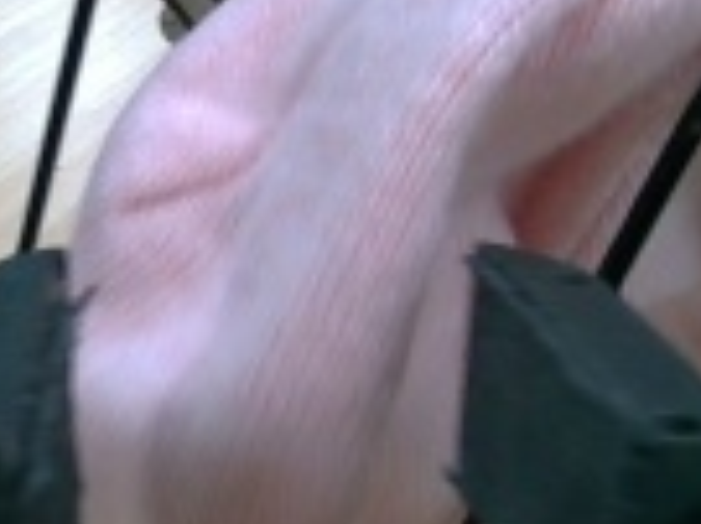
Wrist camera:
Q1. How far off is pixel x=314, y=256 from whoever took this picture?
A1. Pixel x=314, y=256 sits about 12.2 centimetres away.

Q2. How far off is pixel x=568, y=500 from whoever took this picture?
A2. Pixel x=568, y=500 sits about 8.4 centimetres away.

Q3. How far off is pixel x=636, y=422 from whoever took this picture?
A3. Pixel x=636, y=422 sits about 7.7 centimetres away.

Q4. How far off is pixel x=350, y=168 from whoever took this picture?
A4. Pixel x=350, y=168 sits about 11.0 centimetres away.

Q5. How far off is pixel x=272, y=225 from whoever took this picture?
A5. Pixel x=272, y=225 sits about 12.7 centimetres away.

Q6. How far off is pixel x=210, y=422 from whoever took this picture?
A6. Pixel x=210, y=422 sits about 12.5 centimetres away.

